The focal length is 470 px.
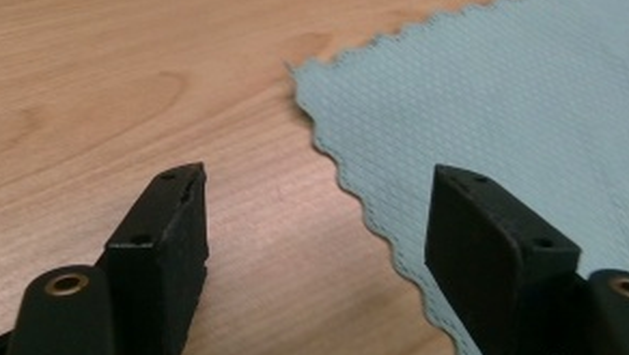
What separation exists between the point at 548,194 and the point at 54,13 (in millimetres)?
161

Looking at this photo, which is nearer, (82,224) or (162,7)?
(82,224)

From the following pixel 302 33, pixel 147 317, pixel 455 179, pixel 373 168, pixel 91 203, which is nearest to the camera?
pixel 147 317

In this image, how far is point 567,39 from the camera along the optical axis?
18.1 cm

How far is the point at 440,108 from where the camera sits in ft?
0.498

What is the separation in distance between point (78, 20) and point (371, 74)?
0.311 feet

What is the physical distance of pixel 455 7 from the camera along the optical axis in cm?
17.8

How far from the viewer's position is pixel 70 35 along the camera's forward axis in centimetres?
13.7

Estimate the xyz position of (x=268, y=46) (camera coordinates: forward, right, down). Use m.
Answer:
(0.151, -0.015, -0.043)

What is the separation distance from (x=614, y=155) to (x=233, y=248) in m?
0.124

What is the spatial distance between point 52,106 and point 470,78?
131 millimetres

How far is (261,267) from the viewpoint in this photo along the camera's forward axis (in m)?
0.114

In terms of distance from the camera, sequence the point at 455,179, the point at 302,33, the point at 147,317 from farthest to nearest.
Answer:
the point at 302,33 → the point at 455,179 → the point at 147,317

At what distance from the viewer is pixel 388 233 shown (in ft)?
0.412

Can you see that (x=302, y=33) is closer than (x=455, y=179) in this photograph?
No

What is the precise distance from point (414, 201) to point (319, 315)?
0.140ft

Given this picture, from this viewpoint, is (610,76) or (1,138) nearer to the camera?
(1,138)

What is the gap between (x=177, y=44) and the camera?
14.4 centimetres

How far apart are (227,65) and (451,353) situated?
0.101 metres

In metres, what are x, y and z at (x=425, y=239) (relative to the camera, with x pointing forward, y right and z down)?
(0.127, 0.029, 0.017)

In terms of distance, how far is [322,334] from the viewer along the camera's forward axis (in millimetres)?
110

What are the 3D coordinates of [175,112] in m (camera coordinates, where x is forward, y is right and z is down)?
(0.131, -0.040, -0.019)

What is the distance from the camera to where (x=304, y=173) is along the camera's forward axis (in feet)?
0.427
